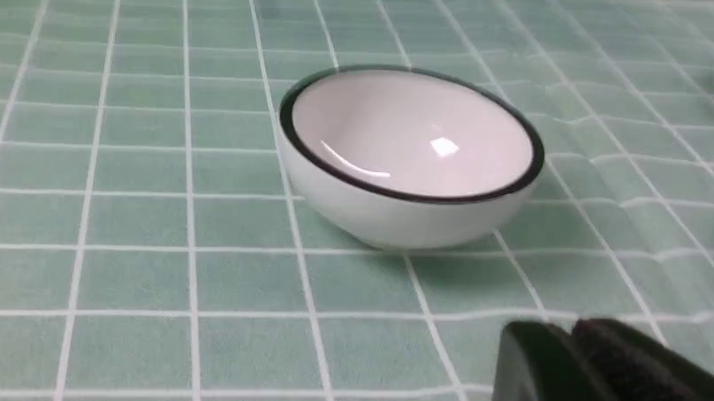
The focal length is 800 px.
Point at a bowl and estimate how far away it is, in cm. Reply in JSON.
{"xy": [411, 155], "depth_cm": 38.0}
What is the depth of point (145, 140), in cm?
41.2
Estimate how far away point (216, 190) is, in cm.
38.2
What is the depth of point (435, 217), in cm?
30.3
